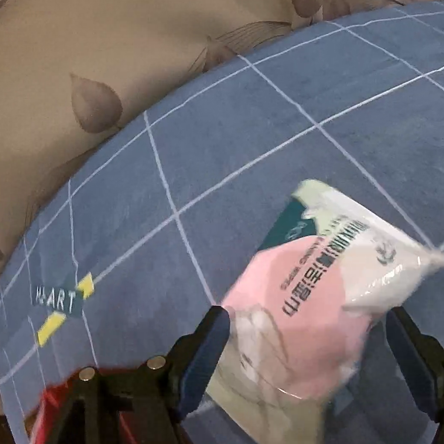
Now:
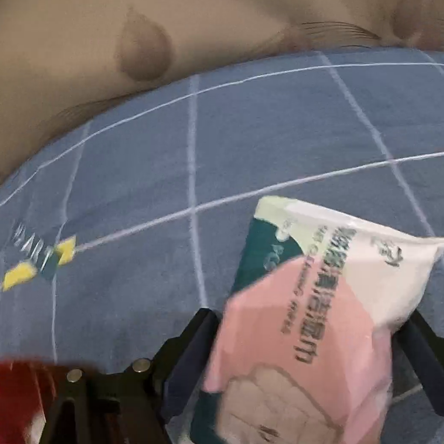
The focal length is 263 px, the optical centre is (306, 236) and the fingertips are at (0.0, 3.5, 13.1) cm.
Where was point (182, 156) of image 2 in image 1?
[154, 179]
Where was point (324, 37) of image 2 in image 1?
[241, 41]
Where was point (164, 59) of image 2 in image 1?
[115, 107]
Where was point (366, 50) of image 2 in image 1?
[280, 39]
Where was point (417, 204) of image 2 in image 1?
[345, 150]
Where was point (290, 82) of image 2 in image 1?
[222, 90]
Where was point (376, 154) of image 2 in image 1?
[304, 124]
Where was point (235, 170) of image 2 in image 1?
[197, 175]
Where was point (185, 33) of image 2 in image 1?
[124, 80]
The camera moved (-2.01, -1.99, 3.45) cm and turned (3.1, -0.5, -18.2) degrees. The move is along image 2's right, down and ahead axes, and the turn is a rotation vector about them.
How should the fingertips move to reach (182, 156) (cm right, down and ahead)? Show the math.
In image 1: (154, 179)
Lens distortion: too large to triangulate
Depth by eye ≈ 16.1 cm
Right of the camera ≈ -8.5 cm
Down from the camera ≈ -5.5 cm
From the fingertips = (right, down, depth) - fingertips = (-8.5, -5.5, 16.1) - (0.0, 3.5, 13.1) = (-8.5, -9.0, 3.0) cm
Is that point where the fingertips would close? no
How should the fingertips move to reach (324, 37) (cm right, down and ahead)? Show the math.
In image 1: (241, 41)
Lens distortion: too large to triangulate
Depth by eye ≈ 21.3 cm
Right of the camera ≈ 1.9 cm
Down from the camera ≈ -20.5 cm
From the fingertips = (right, down, depth) - fingertips = (1.9, -20.5, 21.3) - (0.0, 3.5, 13.1) = (1.9, -24.0, 8.2) cm
Is that point where the fingertips would close? no
